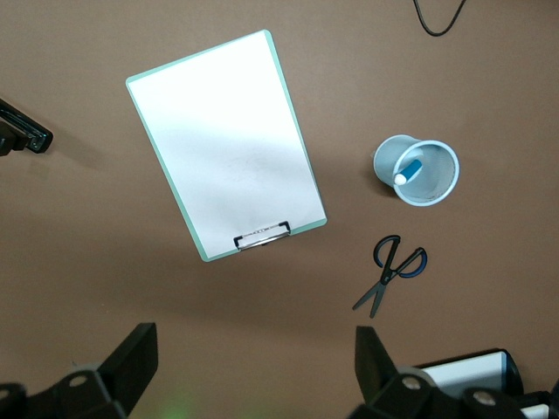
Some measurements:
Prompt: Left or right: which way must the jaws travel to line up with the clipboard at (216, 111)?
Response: Left.

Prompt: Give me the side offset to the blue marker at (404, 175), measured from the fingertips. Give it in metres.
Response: Right 0.180 metres.

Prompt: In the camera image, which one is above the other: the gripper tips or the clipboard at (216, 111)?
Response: The clipboard at (216, 111).

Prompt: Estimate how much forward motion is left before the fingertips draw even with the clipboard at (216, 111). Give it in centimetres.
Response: About 36.6 centimetres.

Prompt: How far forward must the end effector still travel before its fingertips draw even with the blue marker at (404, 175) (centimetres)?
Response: About 30.0 centimetres.

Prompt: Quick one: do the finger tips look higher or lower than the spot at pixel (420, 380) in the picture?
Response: Higher.

